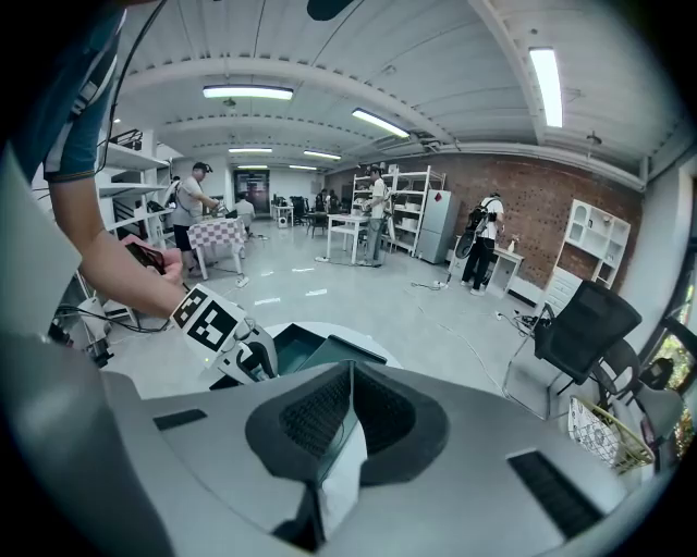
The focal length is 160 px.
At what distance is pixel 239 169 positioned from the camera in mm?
5881

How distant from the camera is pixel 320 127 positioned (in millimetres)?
3852

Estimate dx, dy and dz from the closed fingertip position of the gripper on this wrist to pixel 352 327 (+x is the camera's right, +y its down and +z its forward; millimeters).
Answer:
(47, 471, 1639)

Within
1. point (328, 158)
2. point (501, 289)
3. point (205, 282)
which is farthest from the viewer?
point (328, 158)

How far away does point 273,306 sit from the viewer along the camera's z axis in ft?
6.549

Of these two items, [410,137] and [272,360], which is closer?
[272,360]

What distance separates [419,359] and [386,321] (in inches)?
23.84

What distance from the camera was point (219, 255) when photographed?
330.2 centimetres

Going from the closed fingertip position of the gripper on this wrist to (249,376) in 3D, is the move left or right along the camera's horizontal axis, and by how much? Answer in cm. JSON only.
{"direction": "left", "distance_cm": 15.6}

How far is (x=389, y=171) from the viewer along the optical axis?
15.381 feet

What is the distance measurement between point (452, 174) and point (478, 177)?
2.510 ft

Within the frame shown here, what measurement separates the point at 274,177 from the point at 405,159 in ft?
18.165

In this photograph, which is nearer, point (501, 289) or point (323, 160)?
point (501, 289)

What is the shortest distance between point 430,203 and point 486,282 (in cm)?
233.2

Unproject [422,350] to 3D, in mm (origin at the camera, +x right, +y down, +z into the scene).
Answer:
(722, 700, 1468)

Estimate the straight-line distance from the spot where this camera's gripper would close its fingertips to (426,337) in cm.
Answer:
184.0

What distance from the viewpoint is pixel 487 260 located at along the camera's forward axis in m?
2.404

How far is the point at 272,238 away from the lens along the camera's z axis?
514.6cm

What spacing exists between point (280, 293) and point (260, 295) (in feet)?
0.930

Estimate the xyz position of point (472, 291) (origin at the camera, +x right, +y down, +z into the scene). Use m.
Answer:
(2.317, 0.208, 2.662)

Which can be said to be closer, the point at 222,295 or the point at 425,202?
the point at 222,295

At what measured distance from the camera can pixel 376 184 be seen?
2944 millimetres

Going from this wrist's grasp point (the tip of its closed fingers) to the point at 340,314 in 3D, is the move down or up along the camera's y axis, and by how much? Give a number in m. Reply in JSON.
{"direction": "down", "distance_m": 0.370}

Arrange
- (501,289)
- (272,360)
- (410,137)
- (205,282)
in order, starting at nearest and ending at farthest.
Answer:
(272,360) → (205,282) → (501,289) → (410,137)

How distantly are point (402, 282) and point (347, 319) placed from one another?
1445 mm

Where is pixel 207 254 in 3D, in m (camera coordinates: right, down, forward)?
(-3.201, -0.590, 3.035)

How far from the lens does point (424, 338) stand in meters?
1.622
